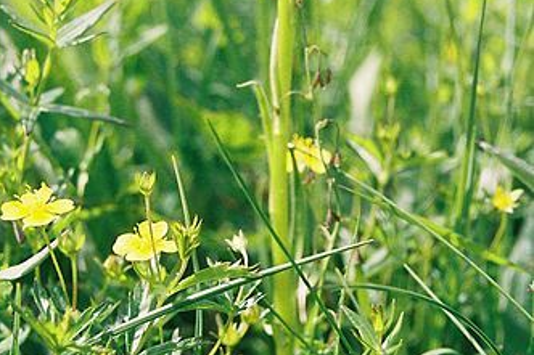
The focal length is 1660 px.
Of the pair the surface at x=407, y=275 and the yellow flower located at x=36, y=208, the one farther out is the surface at x=407, y=275.
Of the surface at x=60, y=32 and the surface at x=82, y=153, the camera is farther from the surface at x=82, y=153.
The flower stem located at x=282, y=129 lies at roughly twenty-seven centimetres from the camera.
The z-distance from the camera to the surface at x=481, y=310 is thirty centimetres.
